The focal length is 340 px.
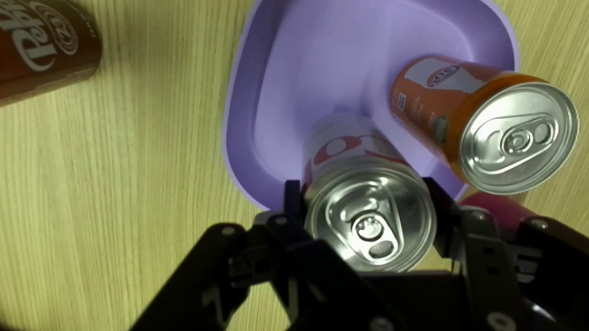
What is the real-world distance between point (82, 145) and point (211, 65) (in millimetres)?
122

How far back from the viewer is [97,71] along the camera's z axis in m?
0.241

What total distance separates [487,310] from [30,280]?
383mm

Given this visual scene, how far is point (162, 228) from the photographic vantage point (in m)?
0.292

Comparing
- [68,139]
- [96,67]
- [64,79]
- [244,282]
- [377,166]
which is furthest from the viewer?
[68,139]

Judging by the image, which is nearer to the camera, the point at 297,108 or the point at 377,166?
the point at 377,166

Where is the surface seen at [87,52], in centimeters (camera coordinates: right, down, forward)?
(-13.3, -6.9, 21.3)

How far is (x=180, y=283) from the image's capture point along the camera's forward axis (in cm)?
9.0

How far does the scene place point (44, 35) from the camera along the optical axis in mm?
177

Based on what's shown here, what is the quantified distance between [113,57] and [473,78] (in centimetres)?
23.0

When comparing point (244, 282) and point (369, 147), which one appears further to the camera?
point (369, 147)

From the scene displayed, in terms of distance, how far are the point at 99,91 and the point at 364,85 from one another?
0.194 metres

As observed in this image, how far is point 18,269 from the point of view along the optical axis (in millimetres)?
306

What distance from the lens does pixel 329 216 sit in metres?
0.143

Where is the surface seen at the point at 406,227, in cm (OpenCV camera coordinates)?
(4.6, 2.8, 14.2)

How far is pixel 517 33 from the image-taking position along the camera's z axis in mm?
237

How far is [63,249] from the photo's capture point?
0.980ft

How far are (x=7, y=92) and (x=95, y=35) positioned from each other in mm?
84

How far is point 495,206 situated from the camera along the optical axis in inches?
10.38

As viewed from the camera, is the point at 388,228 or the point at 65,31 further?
the point at 65,31

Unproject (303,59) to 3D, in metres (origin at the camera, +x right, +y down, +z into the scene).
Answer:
(0.004, -0.072, 0.239)

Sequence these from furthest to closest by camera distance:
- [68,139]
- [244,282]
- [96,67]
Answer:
[68,139], [96,67], [244,282]

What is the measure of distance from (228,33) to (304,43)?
0.174 feet
